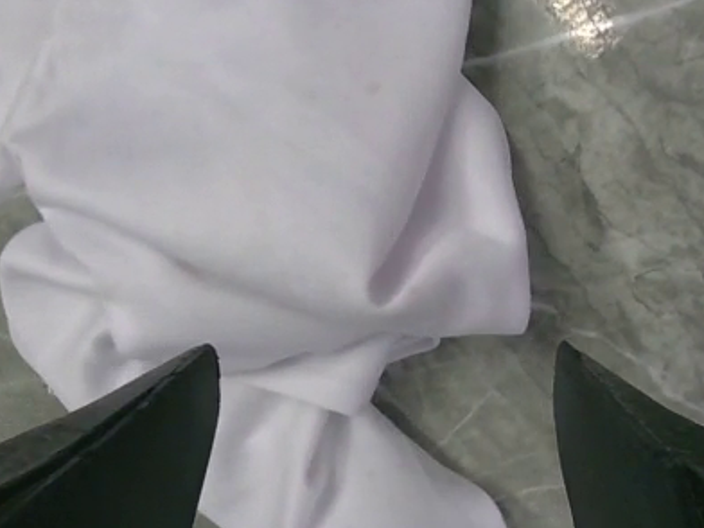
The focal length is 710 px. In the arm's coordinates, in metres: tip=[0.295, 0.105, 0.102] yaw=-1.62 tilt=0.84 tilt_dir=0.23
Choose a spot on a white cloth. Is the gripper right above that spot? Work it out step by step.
White cloth: at (200, 47)
Where the gripper would land: (426, 338)
Error right in the picture ~ -0.069 m
Error up in the picture ~ 0.080 m
Picture right, in the arm's axes = (cos(yaw), sin(yaw)) = (cos(-1.62), sin(-1.62)) = (-0.049, -0.999)
Picture up, in the arm's axes = (-sin(yaw), cos(yaw)) = (0.999, -0.049)
Move = error right * picture right + error up * picture up = -0.069 * (-0.049, -0.999) + 0.080 * (0.999, -0.049) = (0.083, 0.065) m
New position = tip + move = (0.295, 0.105) + (0.083, 0.065) = (0.378, 0.170) m
Length of the move = sqrt(0.083**2 + 0.065**2) = 0.105 m
Lined up (within 0.02 m)? 0.105 >= 0.02, so no
